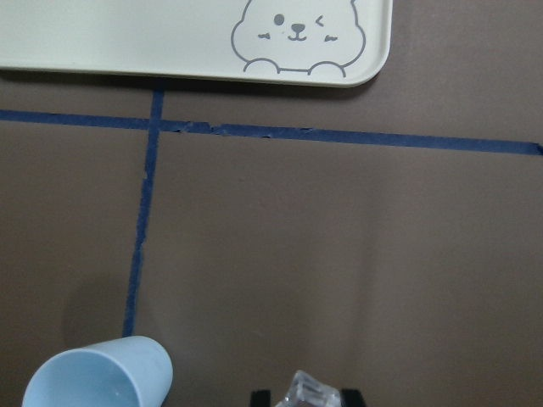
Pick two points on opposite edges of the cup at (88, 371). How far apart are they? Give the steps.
Real size ≈ 9.5 cm
Edge pixels: (36, 371), (172, 371)
Size in pixels = 172 - 36 = 136 px
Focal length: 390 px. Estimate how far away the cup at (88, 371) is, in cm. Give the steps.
Distance from the camera = focal length * real size / size in pixels = 390 * 9.5 / 136 = 27.2 cm
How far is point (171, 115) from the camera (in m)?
0.34
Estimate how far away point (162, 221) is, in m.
0.33
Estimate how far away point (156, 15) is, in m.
0.35
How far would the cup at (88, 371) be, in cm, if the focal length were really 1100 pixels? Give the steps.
Distance from the camera = focal length * real size / size in pixels = 1100 * 9.5 / 136 = 76.8 cm
